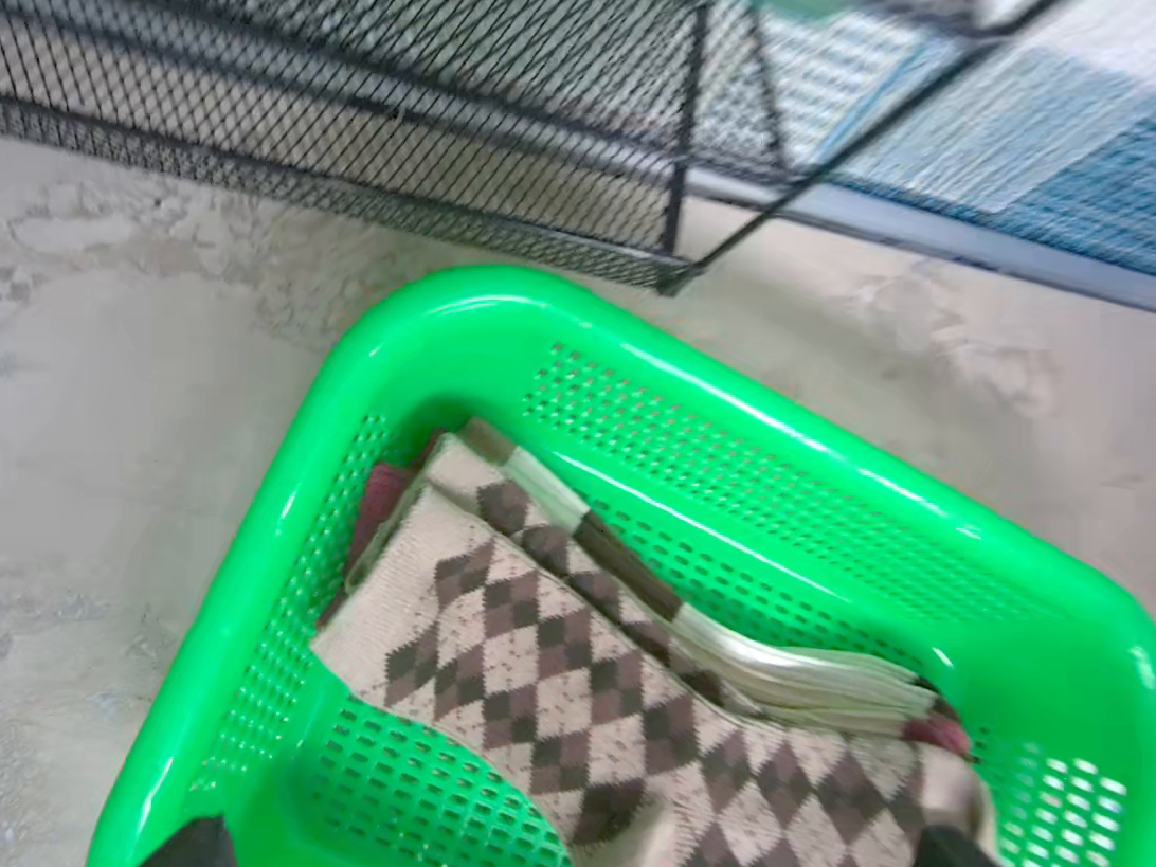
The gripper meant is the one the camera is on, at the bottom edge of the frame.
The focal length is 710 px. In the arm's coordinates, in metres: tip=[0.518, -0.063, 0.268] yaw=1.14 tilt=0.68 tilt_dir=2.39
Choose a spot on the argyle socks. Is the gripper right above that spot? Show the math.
Argyle socks: at (601, 723)
Spot straight below the gripper: (473, 681)
Offset right in the picture ≈ 0.052 m
Offset up in the picture ≈ -0.017 m
Picture right, in the arm's axes = (cos(yaw), sin(yaw)) = (cos(1.14), sin(1.14)) = (0.418, 0.909)
Picture up, in the arm's axes = (-sin(yaw), cos(yaw)) = (-0.909, 0.418)
Move = offset right × picture right + offset up × picture up = 0.052 × (0.418, 0.909) + (-0.017) × (-0.909, 0.418) = (0.037, 0.040) m
New position = tip + move = (0.518, -0.063) + (0.037, 0.040) = (0.555, -0.023) m
Length of the move = √(0.037² + 0.040²) = 0.054 m
Lined up (within 0.02 m)? 0.054 ≥ 0.02, so no
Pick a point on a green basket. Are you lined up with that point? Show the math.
Green basket: at (448, 305)
Spot straight below the gripper: (473, 681)
Offset right in the picture ≈ -0.017 m
Offset up in the picture ≈ 0.121 m
Picture right, in the arm's axes = (cos(yaw), sin(yaw)) = (cos(1.14), sin(1.14)) = (0.418, 0.909)
Picture up, in the arm's axes = (-sin(yaw), cos(yaw)) = (-0.909, 0.418)
Move = offset right × picture right + offset up × picture up = -0.017 × (0.418, 0.909) + 0.121 × (-0.909, 0.418) = (-0.117, 0.035) m
New position = tip + move = (0.518, -0.063) + (-0.117, 0.035) = (0.401, -0.028) m
Length of the move = √((-0.117)² + 0.035²) = 0.122 m
Lined up (within 0.02 m)? 0.122 ≥ 0.02, so no
